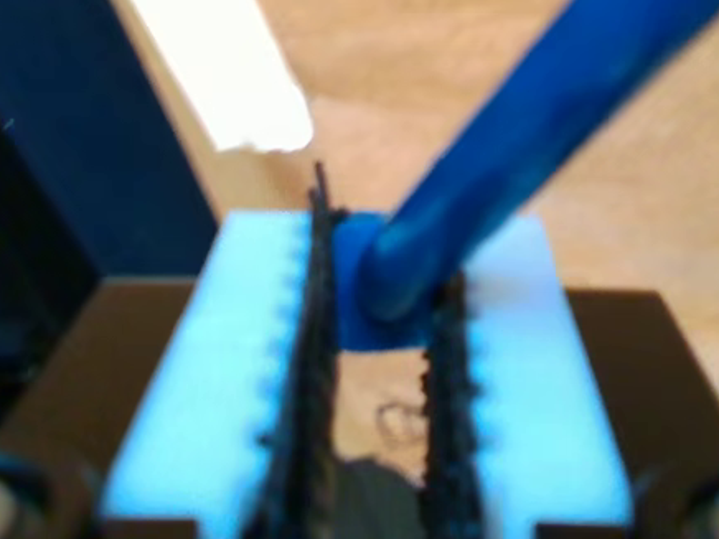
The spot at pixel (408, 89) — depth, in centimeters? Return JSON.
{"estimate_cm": 38.2}
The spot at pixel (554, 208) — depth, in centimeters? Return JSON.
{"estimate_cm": 40.9}
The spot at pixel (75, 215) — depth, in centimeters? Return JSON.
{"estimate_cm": 49.5}
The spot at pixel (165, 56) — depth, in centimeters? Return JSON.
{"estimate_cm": 39.7}
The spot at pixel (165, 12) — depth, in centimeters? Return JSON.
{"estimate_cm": 38.2}
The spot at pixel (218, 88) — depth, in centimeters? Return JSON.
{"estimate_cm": 40.2}
